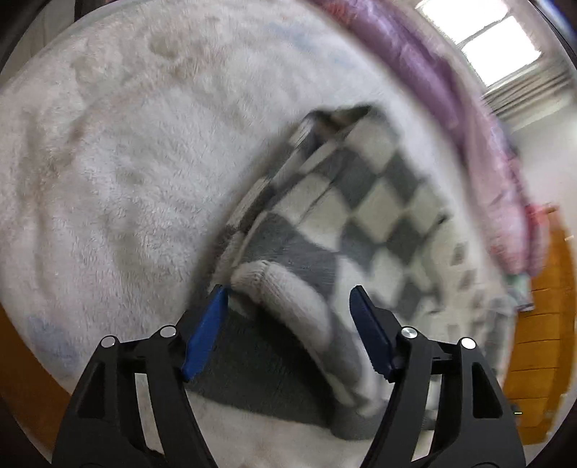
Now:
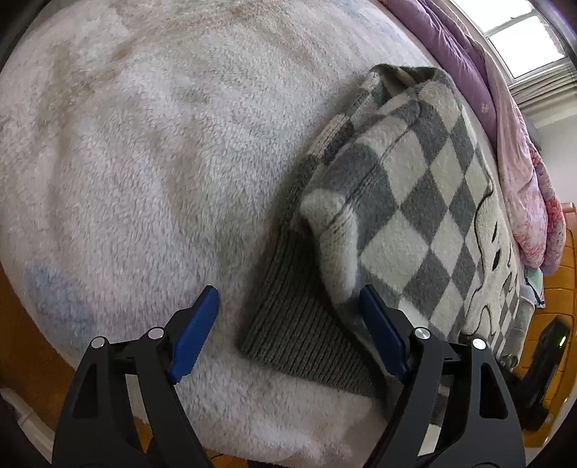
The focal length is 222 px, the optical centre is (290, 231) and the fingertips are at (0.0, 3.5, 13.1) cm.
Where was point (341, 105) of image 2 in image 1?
[265, 166]
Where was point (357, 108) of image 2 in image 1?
[280, 168]
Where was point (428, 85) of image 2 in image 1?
[357, 127]
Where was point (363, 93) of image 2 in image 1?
[288, 150]
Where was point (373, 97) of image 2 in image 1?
[299, 151]
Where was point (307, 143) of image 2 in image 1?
[228, 211]
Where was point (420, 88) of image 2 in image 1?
[347, 133]
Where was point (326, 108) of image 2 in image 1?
[251, 169]
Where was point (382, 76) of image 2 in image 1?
[316, 122]
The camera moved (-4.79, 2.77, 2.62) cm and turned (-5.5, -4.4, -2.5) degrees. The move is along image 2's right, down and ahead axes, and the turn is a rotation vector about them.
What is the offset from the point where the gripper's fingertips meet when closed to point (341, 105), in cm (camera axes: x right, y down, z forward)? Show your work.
Same point in image 1: (265, 166)
Lens distortion: too large to triangulate
Depth by eye ≈ 16.3 cm
Right of the camera ≈ 4.3 cm
Down from the camera ≈ -10.7 cm
From the fingertips = (right, down, depth) − fingertips = (4.3, -10.7, 16.3) − (0.0, 3.5, 13.1) = (4.3, -14.2, 3.2) cm
Would closing now pinch that exact spot? no
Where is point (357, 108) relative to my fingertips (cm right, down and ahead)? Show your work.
Same point in image 1: (280, 168)
Lens distortion: too large to triangulate
Depth by eye ≈ 14.9 cm
Right of the camera ≈ 5.3 cm
Down from the camera ≈ -9.7 cm
From the fingertips = (right, down, depth) − fingertips = (5.3, -9.7, 14.9) − (0.0, 3.5, 13.1) = (5.3, -13.2, 1.8) cm
Would closing now pinch that exact spot? no
